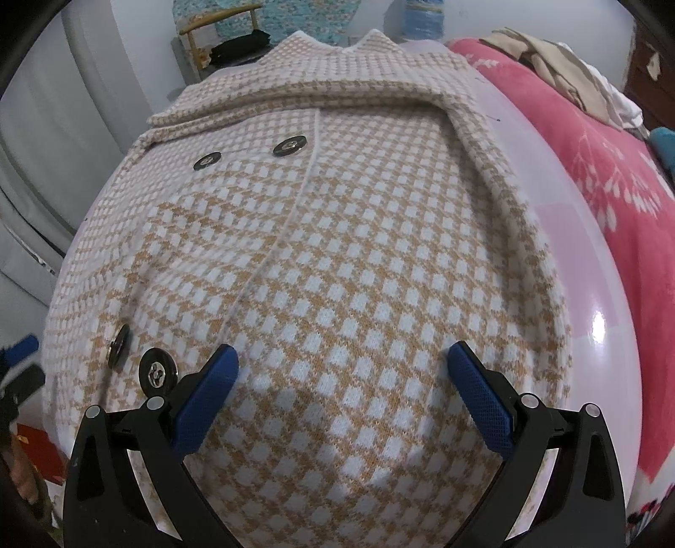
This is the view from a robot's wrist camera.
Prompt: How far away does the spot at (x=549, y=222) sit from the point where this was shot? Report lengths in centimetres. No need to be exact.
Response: 13 cm.

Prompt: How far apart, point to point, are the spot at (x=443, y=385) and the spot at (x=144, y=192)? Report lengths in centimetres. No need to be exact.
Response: 27 cm.

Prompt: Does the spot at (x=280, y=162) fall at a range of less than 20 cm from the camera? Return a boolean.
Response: True

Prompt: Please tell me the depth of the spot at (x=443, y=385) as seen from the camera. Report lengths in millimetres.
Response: 102 mm.

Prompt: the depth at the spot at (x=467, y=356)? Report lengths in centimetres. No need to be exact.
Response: 9 cm.

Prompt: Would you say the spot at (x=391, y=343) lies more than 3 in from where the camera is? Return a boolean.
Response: True

